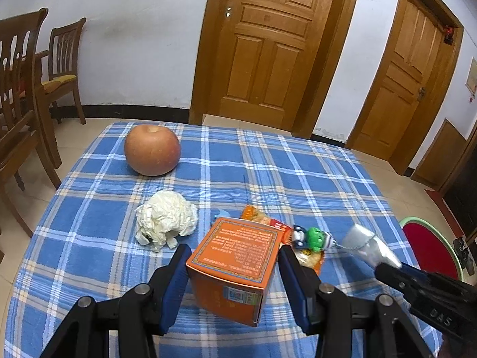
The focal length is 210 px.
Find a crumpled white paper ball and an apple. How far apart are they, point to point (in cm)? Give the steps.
Crumpled white paper ball: at (165, 220), depth: about 17.7 cm
Apple: at (152, 154), depth: about 23.0 cm
Offset in the image plane: about 8.0 cm
Depth offset = 23.0 - 17.7 = 5.3 cm
Total distance = sqrt(offset in the image plane^2 + depth offset^2) = sqrt(8.0^2 + 5.3^2) = 9.6 cm
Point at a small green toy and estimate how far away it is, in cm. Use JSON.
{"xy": [314, 237], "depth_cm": 18.7}
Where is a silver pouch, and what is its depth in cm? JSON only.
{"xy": [370, 249], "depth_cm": 17.5}
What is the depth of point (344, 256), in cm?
22.5
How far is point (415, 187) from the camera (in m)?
1.706
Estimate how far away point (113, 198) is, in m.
0.223
